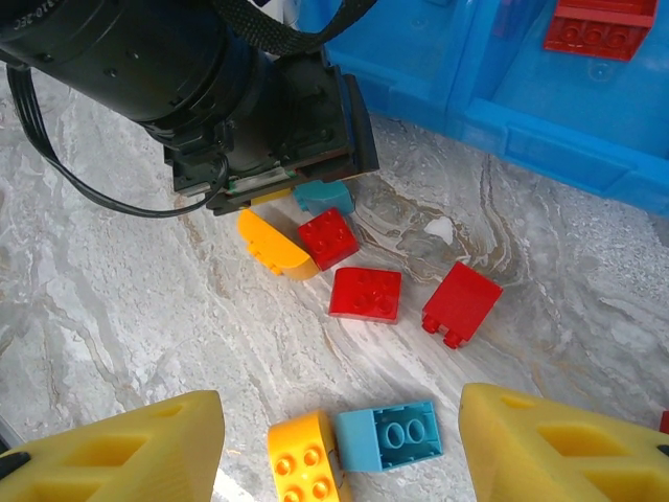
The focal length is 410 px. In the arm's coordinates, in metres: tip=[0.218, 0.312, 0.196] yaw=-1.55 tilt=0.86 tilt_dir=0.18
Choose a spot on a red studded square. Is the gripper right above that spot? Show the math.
Red studded square: at (366, 293)
Going straight down, the gripper lands at: (390, 418)
Offset right in the image ≈ -0.011 m
Offset up in the image ≈ 0.075 m
Image right, in the arm's axes = (cos(yaw), sin(yaw)) = (cos(-1.55), sin(-1.55)) = (0.021, -1.000)
Image up, in the arm's axes = (-sin(yaw), cos(yaw)) = (1.000, 0.021)
Move = offset right · image right + offset up · image up = -0.011 · (0.021, -1.000) + 0.075 · (1.000, 0.021) = (0.075, 0.013) m
Goal = tip + move = (0.218, 0.312) + (0.075, 0.013) = (0.293, 0.325) m
Distance to move = √(0.075² + 0.013²) = 0.076 m
Lined up (within 0.02 m)? 0.076 ≥ 0.02, so no
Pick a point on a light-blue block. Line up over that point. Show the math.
Light-blue block: at (390, 435)
Going straight down, the gripper lands at: (390, 418)
Offset right in the image ≈ -0.001 m
Offset up in the image ≈ -0.010 m
Image right, in the arm's axes = (cos(yaw), sin(yaw)) = (cos(-1.55), sin(-1.55)) = (0.021, -1.000)
Image up, in the arm's axes = (-sin(yaw), cos(yaw)) = (1.000, 0.021)
Move = offset right · image right + offset up · image up = -0.001 · (0.021, -1.000) + (-0.010) · (1.000, 0.021) = (-0.010, 0.001) m
Goal = tip + move = (0.218, 0.312) + (-0.010, 0.001) = (0.208, 0.313) m
Distance to move = √((-0.010)² + 0.001²) = 0.010 m
Lined up to begin with (within 0.02 m)? 0.010 < 0.02, so yes
